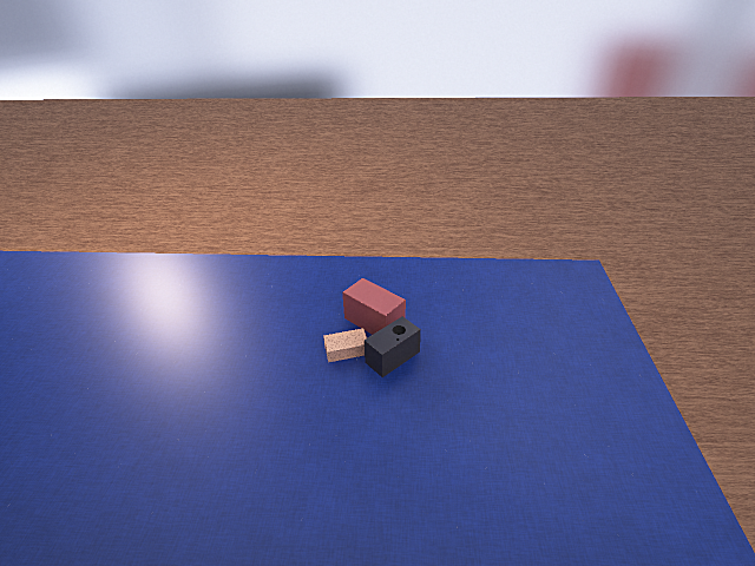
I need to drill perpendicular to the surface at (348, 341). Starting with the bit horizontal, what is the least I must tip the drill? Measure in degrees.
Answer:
88 degrees
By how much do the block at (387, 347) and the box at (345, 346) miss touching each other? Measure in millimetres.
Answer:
10 mm
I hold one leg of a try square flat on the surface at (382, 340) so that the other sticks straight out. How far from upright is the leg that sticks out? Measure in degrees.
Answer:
0 degrees
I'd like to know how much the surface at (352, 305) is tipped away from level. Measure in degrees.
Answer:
89 degrees
